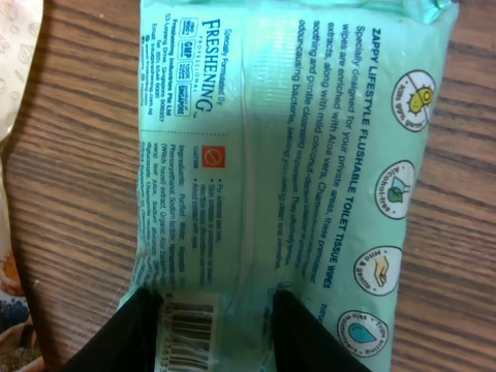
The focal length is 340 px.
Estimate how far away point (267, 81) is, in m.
0.072
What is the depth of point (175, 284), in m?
0.087
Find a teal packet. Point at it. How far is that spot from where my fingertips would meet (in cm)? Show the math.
Where the fingertips would meet: at (222, 307), depth ≈ 9.5 cm
Teal packet: at (289, 86), depth ≈ 7.2 cm
Ahead = object depth - fingertip depth = 7.2 - 9.5 = -2.3 cm
Right of the fingertips ≈ 1.5 cm
Down from the fingertips ≈ -5.6 cm
Straight-line distance = √(ahead² + right² + down²) = √((-2.3)² + 1.5² + (-5.6)²) = 6.2 cm
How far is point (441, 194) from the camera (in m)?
0.098
